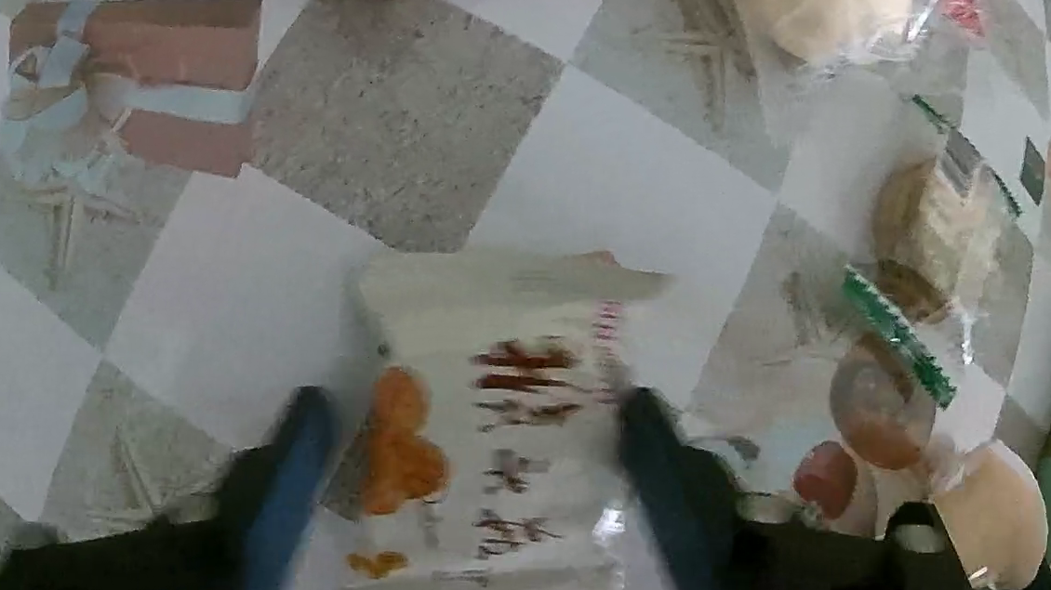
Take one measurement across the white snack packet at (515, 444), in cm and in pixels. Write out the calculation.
Actual span ≈ 5.3 cm
Opposite edges: (363, 434), (616, 452)
Span in pixels = √((616 − 363)² + (452 − 434)²) = 254 px
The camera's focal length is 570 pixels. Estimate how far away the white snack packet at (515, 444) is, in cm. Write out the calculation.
Distance = focal length × actual span ÷ span in pixels = 570 × 5.3 ÷ 254 = 11.9 cm
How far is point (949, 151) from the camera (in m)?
0.12
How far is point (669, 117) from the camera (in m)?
0.14
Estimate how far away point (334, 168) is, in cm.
13.2
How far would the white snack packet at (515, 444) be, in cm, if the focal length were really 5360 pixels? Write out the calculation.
Distance = focal length × actual span ÷ span in pixels = 5360 × 5.3 ÷ 254 = 111.8 cm
